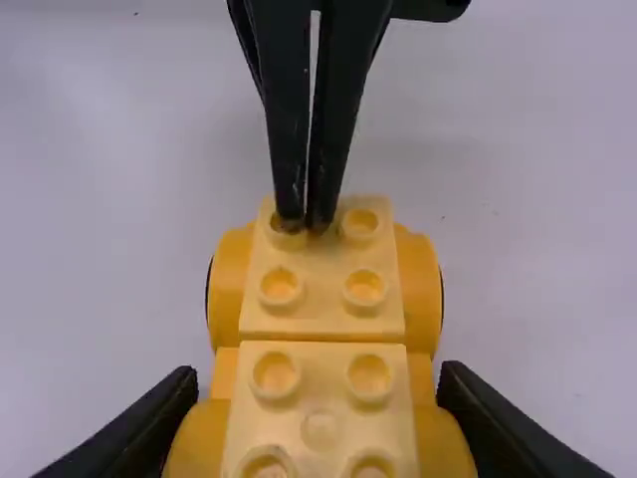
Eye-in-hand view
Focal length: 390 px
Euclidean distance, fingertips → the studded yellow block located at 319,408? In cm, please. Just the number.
2.9
